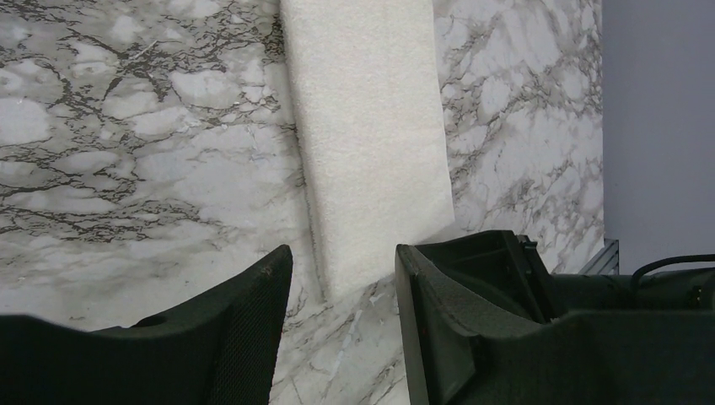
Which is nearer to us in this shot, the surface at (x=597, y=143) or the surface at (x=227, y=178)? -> surface at (x=227, y=178)
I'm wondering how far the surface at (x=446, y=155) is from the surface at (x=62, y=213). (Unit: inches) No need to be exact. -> 12
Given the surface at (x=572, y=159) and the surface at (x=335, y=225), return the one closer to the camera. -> surface at (x=335, y=225)
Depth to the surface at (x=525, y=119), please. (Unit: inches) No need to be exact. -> 19
